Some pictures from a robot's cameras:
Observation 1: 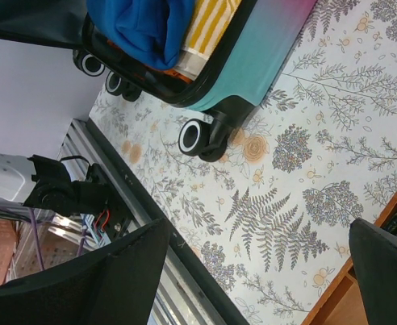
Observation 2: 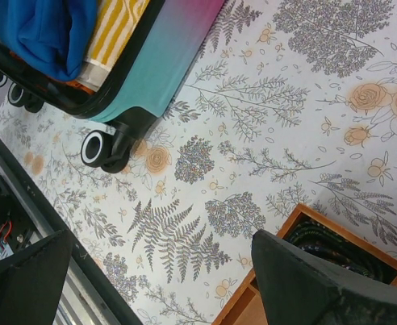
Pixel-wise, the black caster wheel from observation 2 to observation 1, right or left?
right
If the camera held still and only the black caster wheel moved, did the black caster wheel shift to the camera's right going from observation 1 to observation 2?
no
